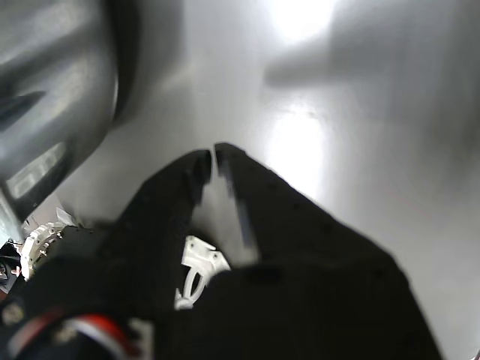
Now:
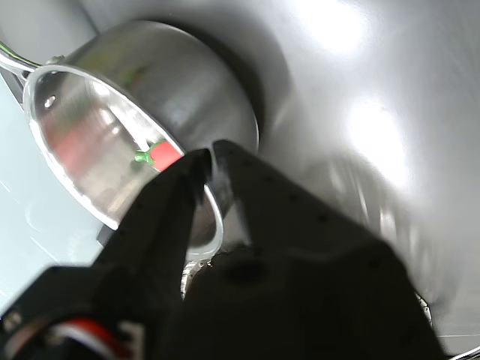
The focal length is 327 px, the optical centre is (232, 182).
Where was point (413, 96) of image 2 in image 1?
[370, 112]
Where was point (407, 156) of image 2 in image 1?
[325, 197]
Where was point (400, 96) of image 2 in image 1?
[346, 104]
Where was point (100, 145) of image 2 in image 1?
out of view
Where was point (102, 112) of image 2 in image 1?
out of view
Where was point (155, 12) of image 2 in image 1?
out of view
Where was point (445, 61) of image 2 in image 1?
[449, 79]
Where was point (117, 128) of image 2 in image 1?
out of view
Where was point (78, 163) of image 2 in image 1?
out of view
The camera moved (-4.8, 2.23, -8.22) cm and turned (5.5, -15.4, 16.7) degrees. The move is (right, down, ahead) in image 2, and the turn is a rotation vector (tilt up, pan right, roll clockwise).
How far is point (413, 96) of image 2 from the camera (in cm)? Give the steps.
Match in image 1: (370, 112)
Lens distortion: too large to triangulate
Depth by eye ≈ 18.5 cm
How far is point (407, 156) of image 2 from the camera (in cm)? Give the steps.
Match in image 1: (325, 197)
Lens distortion: too large to triangulate
Depth by eye ≈ 22.3 cm
